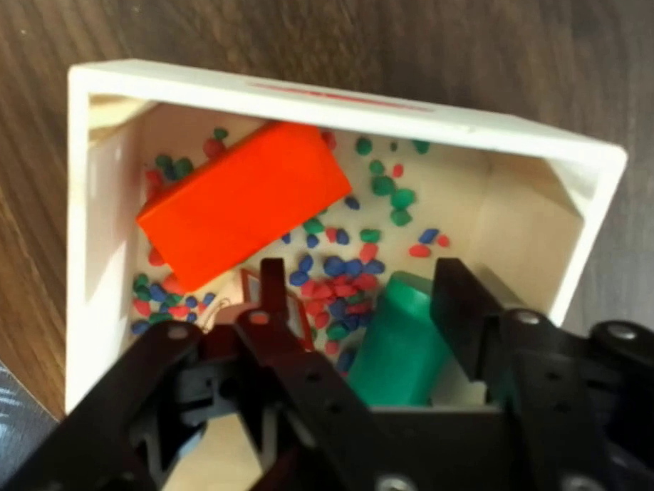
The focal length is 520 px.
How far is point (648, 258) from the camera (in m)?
0.195
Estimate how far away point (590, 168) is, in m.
0.131
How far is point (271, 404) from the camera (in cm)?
10.0
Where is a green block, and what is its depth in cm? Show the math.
Position in the image: (397, 340)
Opposite edges: (365, 332), (445, 366)
Apparent span = sqrt((445 - 365)**2 + (366 - 332)**2) = 87 px
Physical span ~ 2.9 cm
Distance = focal length * physical span / apparent span = 520 * 2.9 / 87 = 17.3 cm
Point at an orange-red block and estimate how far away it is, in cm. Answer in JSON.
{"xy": [244, 202], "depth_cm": 15.4}
